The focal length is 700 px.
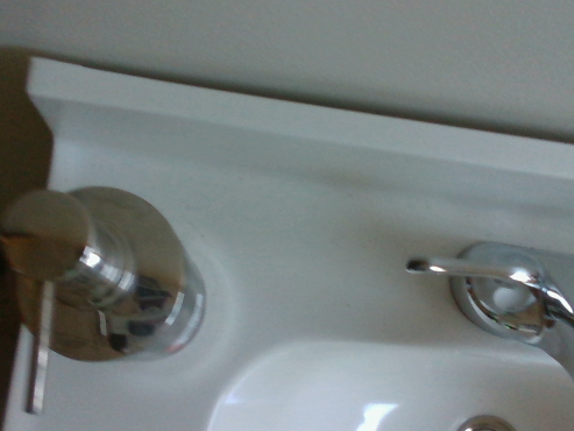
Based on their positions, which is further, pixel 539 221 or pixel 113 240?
pixel 539 221

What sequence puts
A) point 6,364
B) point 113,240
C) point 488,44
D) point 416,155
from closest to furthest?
1. point 113,240
2. point 488,44
3. point 416,155
4. point 6,364

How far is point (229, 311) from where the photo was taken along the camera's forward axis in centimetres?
40.1

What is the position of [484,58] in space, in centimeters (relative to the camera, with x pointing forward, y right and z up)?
(31.3, 8.8, 6.9)

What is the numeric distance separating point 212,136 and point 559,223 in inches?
8.34

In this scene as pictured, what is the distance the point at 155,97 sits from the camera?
35.5 centimetres

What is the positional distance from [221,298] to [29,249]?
200mm

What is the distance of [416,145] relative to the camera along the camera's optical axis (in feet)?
1.20

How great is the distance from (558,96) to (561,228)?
10.9 cm

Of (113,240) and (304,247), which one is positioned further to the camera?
(304,247)

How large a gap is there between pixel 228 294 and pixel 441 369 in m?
0.13

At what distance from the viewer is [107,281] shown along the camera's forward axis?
0.23 m

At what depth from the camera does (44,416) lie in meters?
0.38

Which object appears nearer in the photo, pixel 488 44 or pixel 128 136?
pixel 488 44

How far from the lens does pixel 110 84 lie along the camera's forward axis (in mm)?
354

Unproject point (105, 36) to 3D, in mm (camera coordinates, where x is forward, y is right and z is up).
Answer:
(336, -86, 85)

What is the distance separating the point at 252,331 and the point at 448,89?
6.70 inches

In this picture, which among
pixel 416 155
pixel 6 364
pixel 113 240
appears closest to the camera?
pixel 113 240

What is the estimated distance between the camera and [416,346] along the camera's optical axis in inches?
15.93

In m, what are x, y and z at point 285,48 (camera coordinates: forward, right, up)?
(0.323, -0.001, 0.077)

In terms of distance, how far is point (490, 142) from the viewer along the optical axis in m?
0.37

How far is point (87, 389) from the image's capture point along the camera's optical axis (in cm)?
38.8

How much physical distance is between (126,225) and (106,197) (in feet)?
0.05
